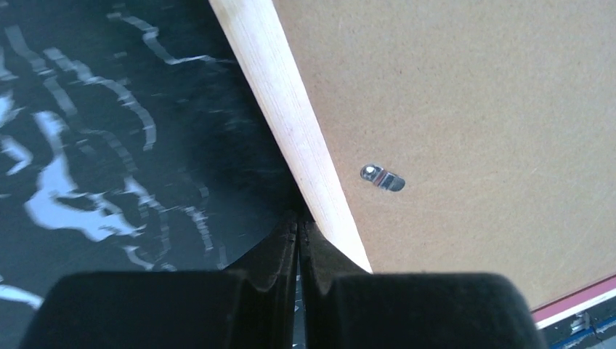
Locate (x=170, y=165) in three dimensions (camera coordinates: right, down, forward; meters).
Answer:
(-0.051, -0.005, 0.120)

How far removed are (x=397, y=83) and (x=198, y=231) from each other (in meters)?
0.105

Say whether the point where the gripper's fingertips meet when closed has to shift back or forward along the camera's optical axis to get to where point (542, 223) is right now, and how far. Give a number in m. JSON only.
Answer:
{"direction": "forward", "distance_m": 0.043}

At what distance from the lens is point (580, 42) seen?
0.129 metres

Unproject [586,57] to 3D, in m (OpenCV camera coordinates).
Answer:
(0.122, -0.052, 0.133)

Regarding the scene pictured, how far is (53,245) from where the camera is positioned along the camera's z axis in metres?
0.127

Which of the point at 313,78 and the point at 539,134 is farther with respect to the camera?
the point at 539,134

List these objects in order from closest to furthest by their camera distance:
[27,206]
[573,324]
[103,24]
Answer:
[103,24] < [27,206] < [573,324]

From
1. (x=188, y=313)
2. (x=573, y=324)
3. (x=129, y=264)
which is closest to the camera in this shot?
(x=188, y=313)

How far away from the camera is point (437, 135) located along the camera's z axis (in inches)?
5.35

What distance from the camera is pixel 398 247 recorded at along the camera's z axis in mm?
168

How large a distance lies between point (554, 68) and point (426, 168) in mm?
67

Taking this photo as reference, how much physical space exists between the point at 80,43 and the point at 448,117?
0.135 meters

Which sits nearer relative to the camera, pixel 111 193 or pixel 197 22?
pixel 197 22

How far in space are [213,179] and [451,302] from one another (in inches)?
4.34

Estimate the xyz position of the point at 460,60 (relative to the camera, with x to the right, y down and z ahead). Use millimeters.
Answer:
(61, -45, 120)

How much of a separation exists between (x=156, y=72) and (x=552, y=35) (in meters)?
0.151

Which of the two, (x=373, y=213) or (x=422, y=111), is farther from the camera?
(x=373, y=213)

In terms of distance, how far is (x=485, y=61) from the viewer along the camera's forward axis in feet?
0.403

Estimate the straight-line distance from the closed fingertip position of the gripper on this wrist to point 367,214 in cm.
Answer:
3.3

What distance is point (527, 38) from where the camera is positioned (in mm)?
122

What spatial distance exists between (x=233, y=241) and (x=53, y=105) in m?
0.087

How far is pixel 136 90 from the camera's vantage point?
103 millimetres

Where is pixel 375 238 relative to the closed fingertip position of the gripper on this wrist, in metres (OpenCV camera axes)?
(0.039, 0.013, 0.010)

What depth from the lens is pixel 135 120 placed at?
0.354ft

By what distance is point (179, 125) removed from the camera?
0.113 metres

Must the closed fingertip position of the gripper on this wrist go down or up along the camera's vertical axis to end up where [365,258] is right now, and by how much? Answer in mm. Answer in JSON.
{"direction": "down", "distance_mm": 25}
